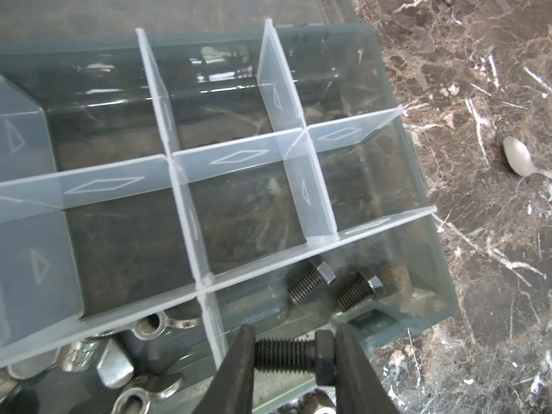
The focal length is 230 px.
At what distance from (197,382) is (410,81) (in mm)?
298

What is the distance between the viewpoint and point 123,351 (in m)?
0.143

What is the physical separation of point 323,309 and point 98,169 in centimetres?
16.0

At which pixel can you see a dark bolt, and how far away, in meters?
(280,353), 0.091 meters

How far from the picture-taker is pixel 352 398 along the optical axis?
0.064 meters

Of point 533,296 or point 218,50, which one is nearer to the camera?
point 218,50

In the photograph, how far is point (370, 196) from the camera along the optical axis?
0.639ft

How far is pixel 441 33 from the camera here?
0.789 feet

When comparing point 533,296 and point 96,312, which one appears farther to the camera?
point 533,296

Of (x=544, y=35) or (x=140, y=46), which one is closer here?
(x=140, y=46)

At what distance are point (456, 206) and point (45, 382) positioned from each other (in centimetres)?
32.8

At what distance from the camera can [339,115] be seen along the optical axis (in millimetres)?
202

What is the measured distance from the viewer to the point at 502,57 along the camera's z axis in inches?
9.99

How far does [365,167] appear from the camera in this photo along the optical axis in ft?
0.642

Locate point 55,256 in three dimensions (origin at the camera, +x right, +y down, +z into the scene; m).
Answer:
(-0.119, 0.025, 0.137)

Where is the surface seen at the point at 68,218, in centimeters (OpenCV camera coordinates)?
(-12.7, 0.6, 15.5)

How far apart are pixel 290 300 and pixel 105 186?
13.3 centimetres

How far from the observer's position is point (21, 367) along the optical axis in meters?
0.128
